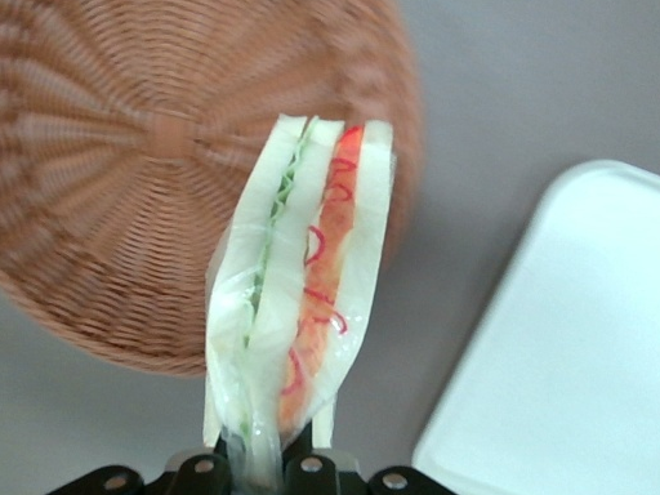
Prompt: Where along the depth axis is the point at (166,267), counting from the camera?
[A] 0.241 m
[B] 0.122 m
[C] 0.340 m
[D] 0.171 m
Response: C

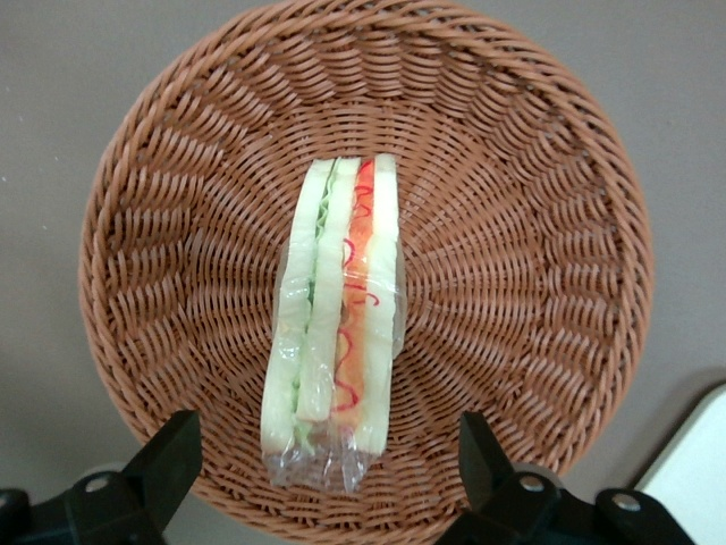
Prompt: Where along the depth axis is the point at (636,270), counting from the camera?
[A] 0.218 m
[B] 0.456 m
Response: A

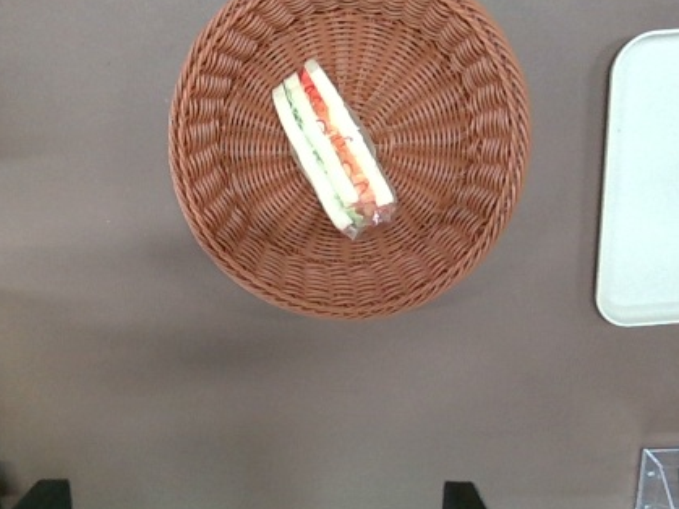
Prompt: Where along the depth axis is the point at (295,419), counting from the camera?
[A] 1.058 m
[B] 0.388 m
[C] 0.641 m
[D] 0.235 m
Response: C

